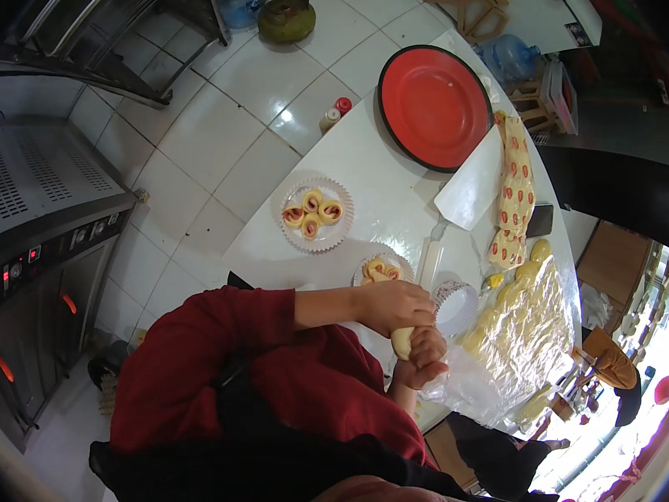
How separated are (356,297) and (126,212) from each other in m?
1.10

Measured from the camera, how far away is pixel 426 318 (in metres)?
0.29

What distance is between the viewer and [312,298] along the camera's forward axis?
32.8cm

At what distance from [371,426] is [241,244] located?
0.986 feet

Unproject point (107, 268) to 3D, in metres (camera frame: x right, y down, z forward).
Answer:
(-1.119, 0.074, 0.899)

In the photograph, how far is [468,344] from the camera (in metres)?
0.49

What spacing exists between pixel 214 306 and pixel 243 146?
0.96 metres

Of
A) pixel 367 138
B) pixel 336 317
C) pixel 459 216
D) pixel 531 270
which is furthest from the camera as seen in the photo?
pixel 531 270

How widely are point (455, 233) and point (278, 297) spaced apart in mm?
321

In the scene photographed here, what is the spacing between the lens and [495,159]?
37.4 cm

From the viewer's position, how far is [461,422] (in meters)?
1.14

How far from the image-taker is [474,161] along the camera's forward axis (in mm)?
355

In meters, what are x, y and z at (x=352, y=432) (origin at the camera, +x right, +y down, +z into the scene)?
(0.016, 0.158, 0.185)

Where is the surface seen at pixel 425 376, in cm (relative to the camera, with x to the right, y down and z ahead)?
(10.3, 14.1, 25.5)

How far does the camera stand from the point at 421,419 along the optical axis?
3.748 ft

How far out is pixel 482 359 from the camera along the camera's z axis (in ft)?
1.64

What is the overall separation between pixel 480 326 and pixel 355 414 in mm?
398

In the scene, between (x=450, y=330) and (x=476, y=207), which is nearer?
(x=476, y=207)

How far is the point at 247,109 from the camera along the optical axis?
39.39 inches

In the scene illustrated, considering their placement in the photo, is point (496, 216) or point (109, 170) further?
point (109, 170)

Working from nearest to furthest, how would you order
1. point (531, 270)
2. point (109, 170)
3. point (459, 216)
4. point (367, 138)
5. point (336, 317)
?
1. point (336, 317)
2. point (367, 138)
3. point (459, 216)
4. point (531, 270)
5. point (109, 170)

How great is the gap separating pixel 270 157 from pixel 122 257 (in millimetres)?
905
